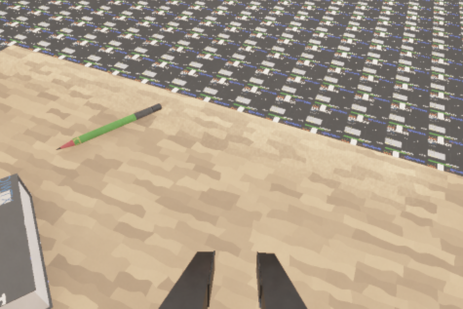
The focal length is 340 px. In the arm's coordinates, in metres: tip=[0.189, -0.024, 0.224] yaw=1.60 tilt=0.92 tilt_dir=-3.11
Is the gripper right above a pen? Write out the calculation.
Pen: pixel (111, 126)
Going straight down, the gripper lands: below the image
Error right in the image ≈ -0.148 m
Error up in the image ≈ 0.229 m
Image right, in the arm's axes = (cos(yaw), sin(yaw)) = (cos(1.60), sin(1.60)) = (-0.029, 1.000)
Image up, in the arm's axes = (-sin(yaw), cos(yaw)) = (-1.000, -0.029)
Move = error right × image right + error up × image up = -0.148 × (-0.029, 1.000) + 0.229 × (-1.000, -0.029) = (-0.225, -0.155) m
Goal = tip + move = (0.189, -0.024) + (-0.225, -0.155) = (-0.036, -0.179) m
Distance to move = √((-0.225)² + (-0.155)²) = 0.273 m
Lined up (within 0.02 m)? 0.273 ≥ 0.02, so no
